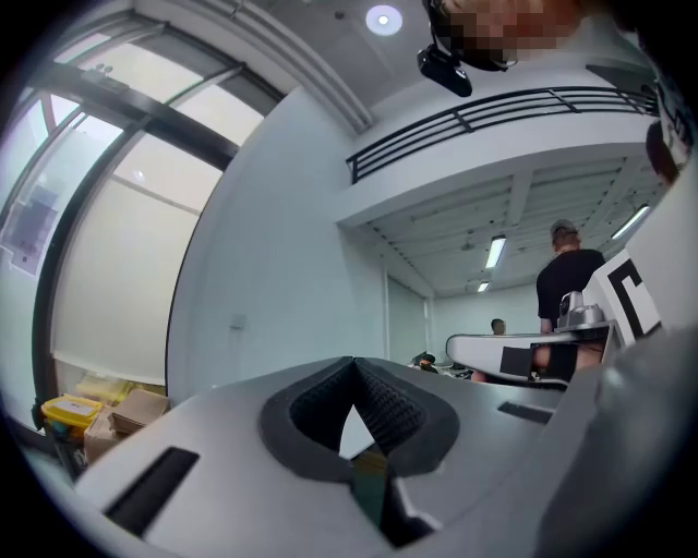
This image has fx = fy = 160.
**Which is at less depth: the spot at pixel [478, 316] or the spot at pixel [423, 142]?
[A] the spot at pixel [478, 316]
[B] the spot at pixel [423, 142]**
[B]

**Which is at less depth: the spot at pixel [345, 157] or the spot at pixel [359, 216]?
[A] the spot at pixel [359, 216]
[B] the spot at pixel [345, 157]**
[A]

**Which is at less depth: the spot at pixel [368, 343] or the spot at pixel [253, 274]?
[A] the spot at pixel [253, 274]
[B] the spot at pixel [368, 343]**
[A]

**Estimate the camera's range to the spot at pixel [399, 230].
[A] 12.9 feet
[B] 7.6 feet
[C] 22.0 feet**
[B]

